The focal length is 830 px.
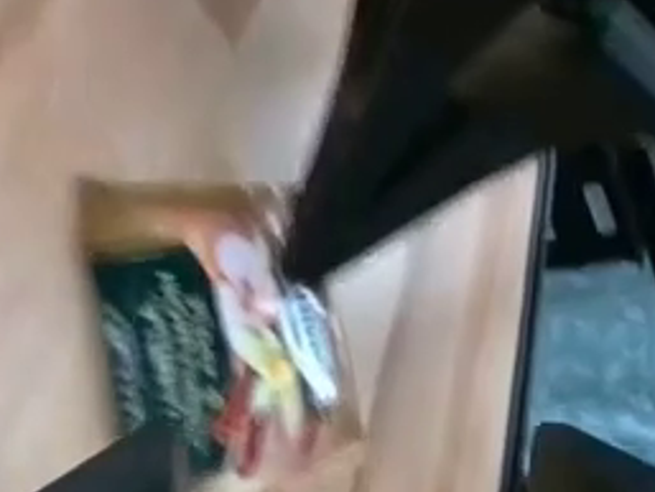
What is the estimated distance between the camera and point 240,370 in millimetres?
154

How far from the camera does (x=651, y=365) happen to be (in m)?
2.151

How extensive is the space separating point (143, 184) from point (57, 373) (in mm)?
39

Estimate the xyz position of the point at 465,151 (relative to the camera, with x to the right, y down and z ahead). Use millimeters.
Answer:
(27, -18, 164)

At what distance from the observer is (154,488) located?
8.4 centimetres

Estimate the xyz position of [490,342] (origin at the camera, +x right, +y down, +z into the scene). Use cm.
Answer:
(5.8, 3.5, 29.3)

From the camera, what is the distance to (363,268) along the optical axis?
21.6 centimetres

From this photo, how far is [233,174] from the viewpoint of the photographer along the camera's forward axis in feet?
0.553

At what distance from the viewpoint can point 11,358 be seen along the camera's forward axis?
0.115 metres

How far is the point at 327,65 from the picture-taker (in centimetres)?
21.2

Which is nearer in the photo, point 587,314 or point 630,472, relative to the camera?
point 630,472

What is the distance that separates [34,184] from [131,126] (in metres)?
0.026

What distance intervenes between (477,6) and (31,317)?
0.095 m

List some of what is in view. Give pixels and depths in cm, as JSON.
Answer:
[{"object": "sachet", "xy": [220, 353], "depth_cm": 15.0}]

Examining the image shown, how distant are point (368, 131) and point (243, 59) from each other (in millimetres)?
35

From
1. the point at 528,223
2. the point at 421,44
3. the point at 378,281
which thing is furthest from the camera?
the point at 528,223

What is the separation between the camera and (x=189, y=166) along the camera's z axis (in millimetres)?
158

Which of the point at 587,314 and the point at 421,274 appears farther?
the point at 587,314
